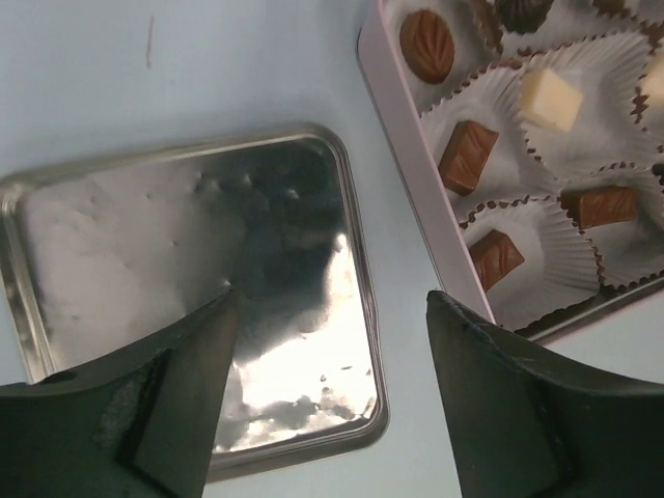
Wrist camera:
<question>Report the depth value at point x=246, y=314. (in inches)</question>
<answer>Somewhere near 8.9 inches.</answer>
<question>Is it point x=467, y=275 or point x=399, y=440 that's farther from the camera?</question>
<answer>Point x=399, y=440 sits farther back.</answer>
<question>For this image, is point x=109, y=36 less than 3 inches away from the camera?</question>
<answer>nope</answer>
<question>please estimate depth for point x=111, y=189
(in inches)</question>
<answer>That's 8.3 inches.</answer>
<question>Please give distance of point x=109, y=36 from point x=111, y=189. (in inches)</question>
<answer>~3.0 inches</answer>
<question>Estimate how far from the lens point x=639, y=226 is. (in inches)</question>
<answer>Close to 8.7 inches.</answer>
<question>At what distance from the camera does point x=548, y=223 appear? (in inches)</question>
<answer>It's about 8.5 inches away.</answer>
